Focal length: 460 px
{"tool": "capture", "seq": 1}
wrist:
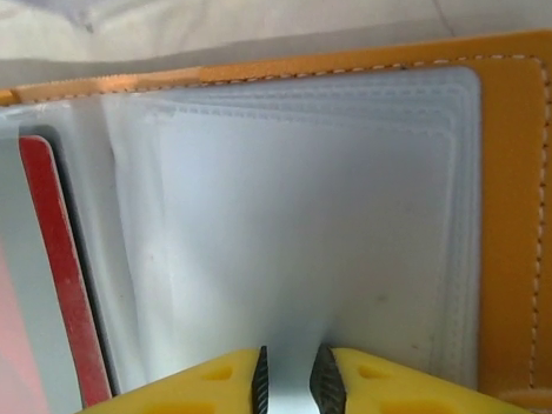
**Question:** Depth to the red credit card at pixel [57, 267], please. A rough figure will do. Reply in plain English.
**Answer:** Looks like 10 centimetres.

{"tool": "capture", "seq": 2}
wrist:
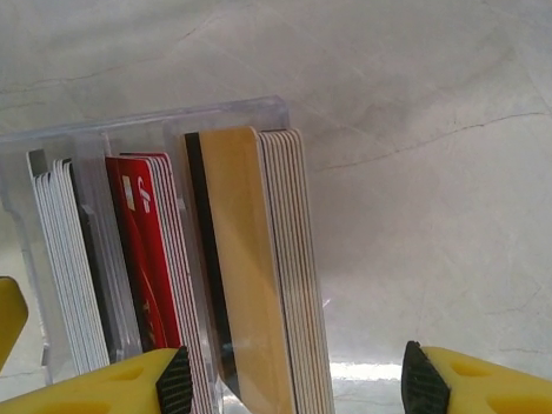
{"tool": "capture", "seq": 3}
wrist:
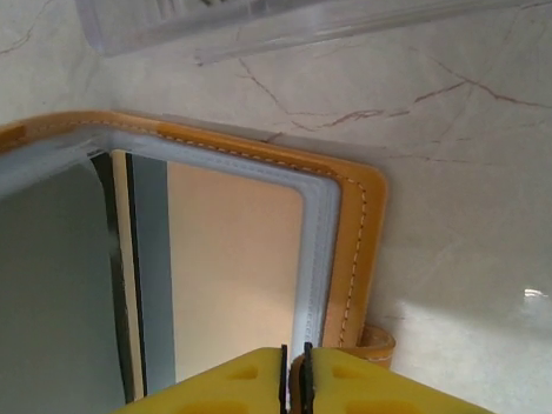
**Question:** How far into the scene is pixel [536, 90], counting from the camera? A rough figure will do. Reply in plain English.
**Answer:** Roughly 8 centimetres from the viewpoint.

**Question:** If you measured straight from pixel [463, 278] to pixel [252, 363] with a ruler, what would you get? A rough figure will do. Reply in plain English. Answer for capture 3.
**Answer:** 5 centimetres or so.

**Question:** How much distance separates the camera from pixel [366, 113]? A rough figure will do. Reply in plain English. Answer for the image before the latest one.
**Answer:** Somewhere near 17 centimetres.

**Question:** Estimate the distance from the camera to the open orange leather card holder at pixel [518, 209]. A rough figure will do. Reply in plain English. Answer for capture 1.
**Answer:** It's roughly 7 centimetres from the lens.

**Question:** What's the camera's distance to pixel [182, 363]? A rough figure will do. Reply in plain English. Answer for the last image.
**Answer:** The camera is 14 centimetres from pixel [182, 363].

